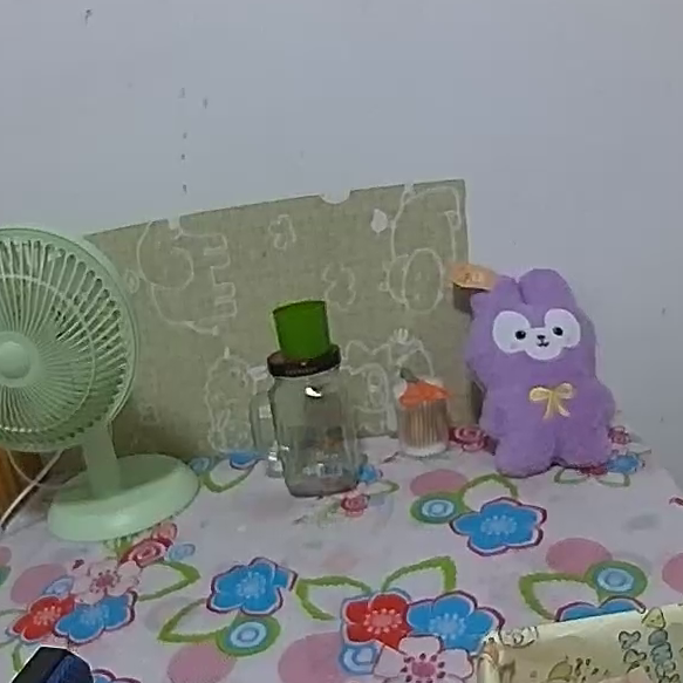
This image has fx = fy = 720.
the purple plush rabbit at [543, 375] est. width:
5.2 inches
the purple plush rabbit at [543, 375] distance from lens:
27.4 inches
